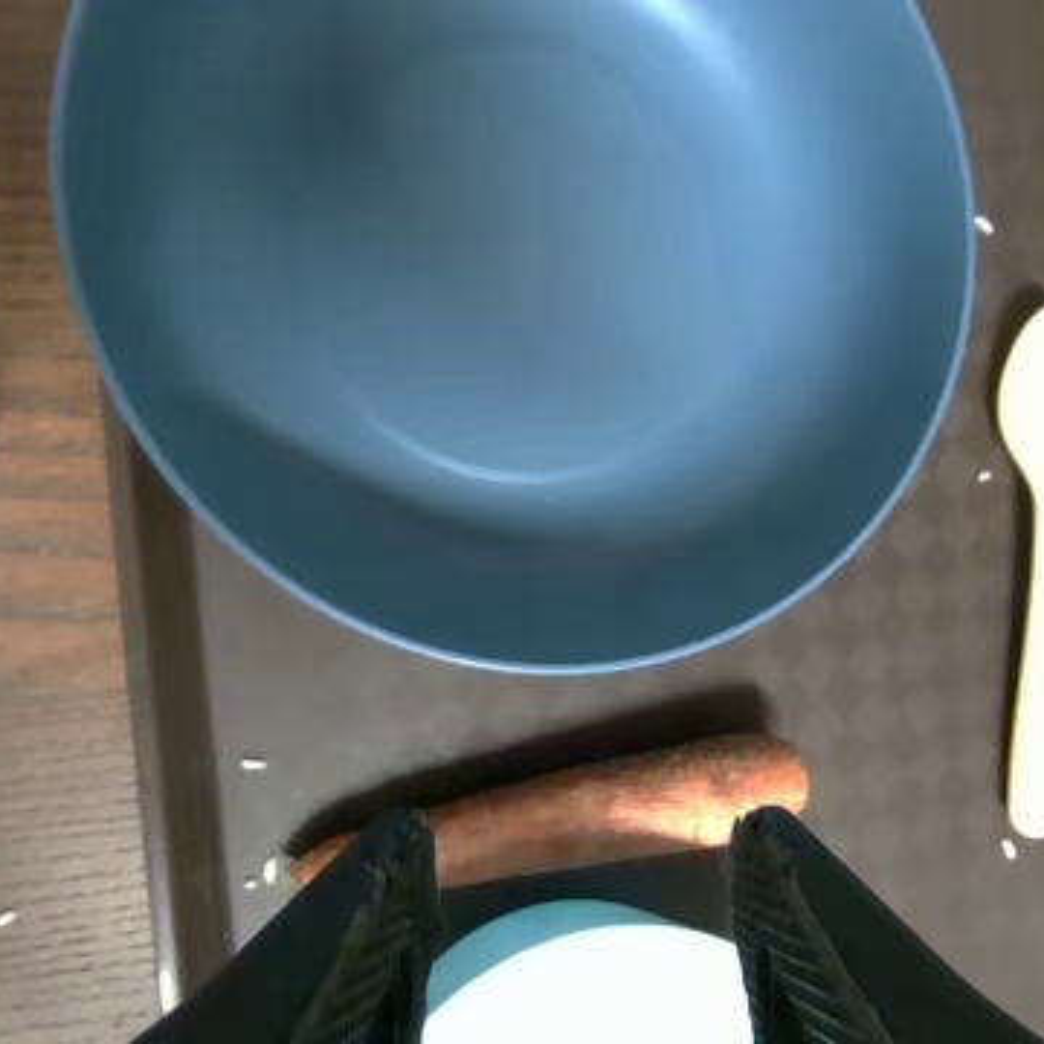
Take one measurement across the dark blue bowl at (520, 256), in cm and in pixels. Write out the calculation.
True size ≈ 19.1 cm
Opposite edges: (91, 336), (964, 336)
Size in pixels = 964 − 91 = 873 px
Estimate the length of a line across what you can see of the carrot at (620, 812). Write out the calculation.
True size ≈ 2.3 cm
Opposite edges: (610, 762), (629, 856)
Size in pixels = √((629 − 610)² + (856 − 762)²) = 96 px
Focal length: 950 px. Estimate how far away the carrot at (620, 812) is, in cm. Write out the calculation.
Distance from the camera = focal length × true size / size in pixels = 950 × 2.3 / 96 = 22.8 cm
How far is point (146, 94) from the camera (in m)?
0.192
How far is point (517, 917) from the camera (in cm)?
22.5
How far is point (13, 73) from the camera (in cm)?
21.2
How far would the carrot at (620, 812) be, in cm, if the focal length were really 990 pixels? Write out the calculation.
Distance from the camera = focal length × true size / size in pixels = 990 × 2.3 / 96 = 23.7 cm
